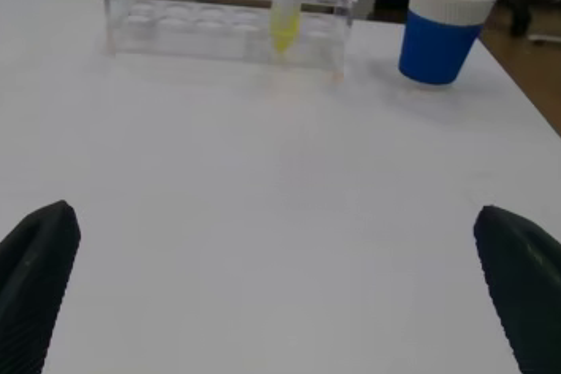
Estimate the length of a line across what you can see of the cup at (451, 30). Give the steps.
Actual span ~ 6.4 cm
Edge pixels: (407, 24), (477, 35)
Apparent span = sqrt((477 - 407)**2 + (35 - 24)**2) = 71 px
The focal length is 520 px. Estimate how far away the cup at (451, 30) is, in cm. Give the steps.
Depth = focal length * actual span / apparent span = 520 * 6.4 / 71 = 46.9 cm
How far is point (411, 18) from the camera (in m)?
0.485
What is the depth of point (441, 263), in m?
0.323
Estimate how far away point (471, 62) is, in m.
0.567
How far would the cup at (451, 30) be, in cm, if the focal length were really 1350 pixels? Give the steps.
Depth = focal length * actual span / apparent span = 1350 * 6.4 / 71 = 121.7 cm
